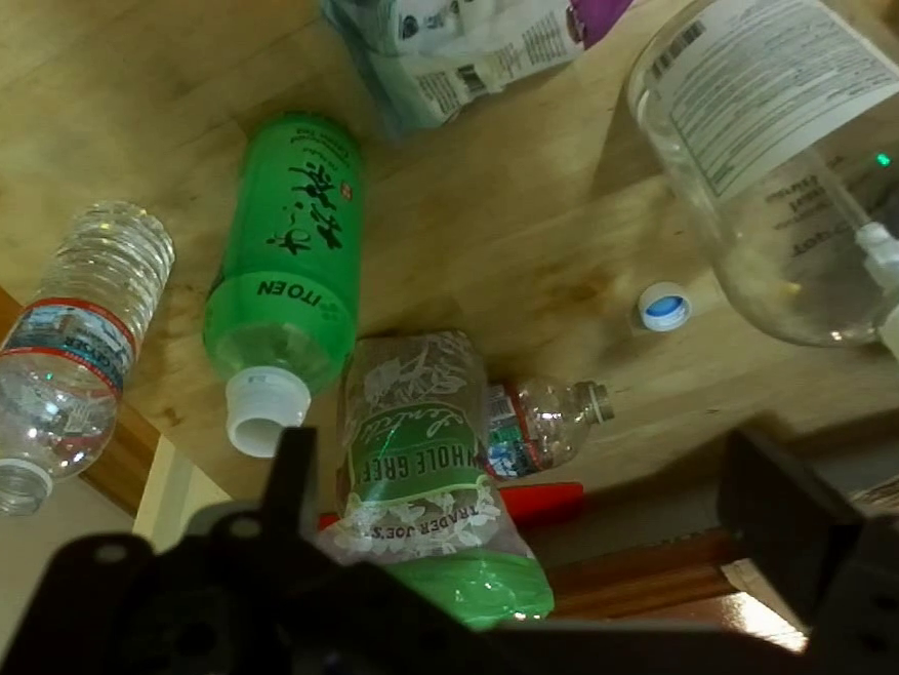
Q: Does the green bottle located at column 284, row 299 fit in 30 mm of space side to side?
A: no
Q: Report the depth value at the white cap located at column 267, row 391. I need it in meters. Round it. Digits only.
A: 0.27
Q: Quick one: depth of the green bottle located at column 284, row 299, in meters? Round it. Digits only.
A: 0.29
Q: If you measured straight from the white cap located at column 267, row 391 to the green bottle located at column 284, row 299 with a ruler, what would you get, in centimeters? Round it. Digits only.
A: 4
